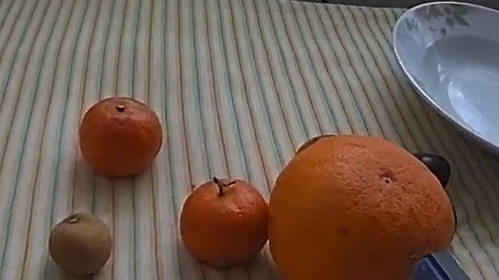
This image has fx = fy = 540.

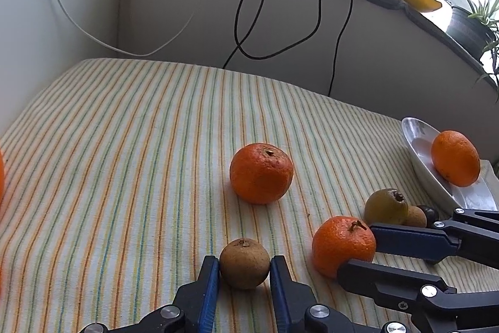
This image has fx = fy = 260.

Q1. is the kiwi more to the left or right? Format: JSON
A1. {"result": "right"}

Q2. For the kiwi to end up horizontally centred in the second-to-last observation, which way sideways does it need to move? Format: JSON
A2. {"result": "right"}

